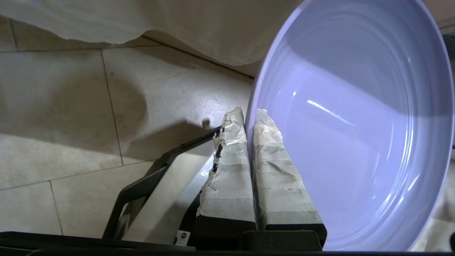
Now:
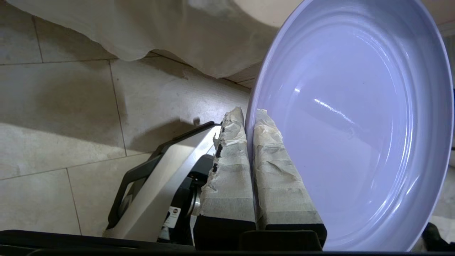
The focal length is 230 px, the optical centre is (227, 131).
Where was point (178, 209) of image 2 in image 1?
[187, 233]
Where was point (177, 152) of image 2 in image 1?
[186, 162]
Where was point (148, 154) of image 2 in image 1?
[149, 163]
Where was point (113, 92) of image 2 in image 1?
[107, 89]
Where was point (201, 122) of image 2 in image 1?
[211, 124]
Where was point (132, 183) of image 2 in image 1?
[129, 203]
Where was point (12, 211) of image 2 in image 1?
out of view
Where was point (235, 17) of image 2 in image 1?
out of view
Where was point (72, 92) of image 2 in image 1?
[56, 89]
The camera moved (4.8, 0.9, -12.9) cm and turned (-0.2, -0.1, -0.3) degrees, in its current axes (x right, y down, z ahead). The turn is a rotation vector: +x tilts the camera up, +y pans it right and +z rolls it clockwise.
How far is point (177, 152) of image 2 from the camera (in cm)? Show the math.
Same point in image 1: (186, 162)
Lens distortion: small
With the camera's turn undone = (186, 162) rotated by (0.2, 0.1, 0.3) degrees = (186, 161)
Shift in x = 186 - 177 = 9 px, too small to triangulate
Depth by eye ≈ 61.1 cm
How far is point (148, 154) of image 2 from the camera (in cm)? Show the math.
Same point in image 1: (149, 163)
Lens distortion: small
With the camera's turn undone = (149, 163) rotated by (0.2, 0.1, 0.3) degrees = (149, 162)
Shift in y = 162 - 154 = 8 px, too small to triangulate
Depth by eye ≈ 81.9 cm
